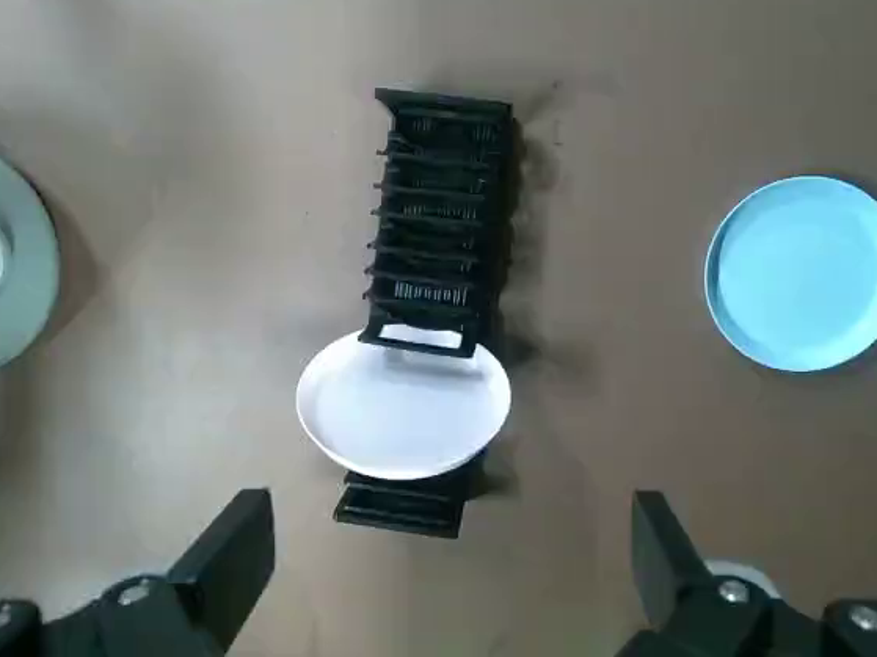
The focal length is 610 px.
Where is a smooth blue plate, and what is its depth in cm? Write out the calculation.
Pixel: (805, 273)
Endpoints: (806, 176), (806, 372)
Size in the image = 372 - 176 = 196 px
Physical size ≈ 18.8 cm
Distance = focal length * physical size / size in the image = 610 * 18.8 / 196 = 58.5 cm
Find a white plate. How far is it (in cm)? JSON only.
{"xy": [402, 410], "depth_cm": 54.3}
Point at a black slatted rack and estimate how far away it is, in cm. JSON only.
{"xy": [441, 204], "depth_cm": 56.7}
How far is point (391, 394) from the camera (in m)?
0.56
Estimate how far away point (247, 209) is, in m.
0.62
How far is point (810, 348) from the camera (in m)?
0.59
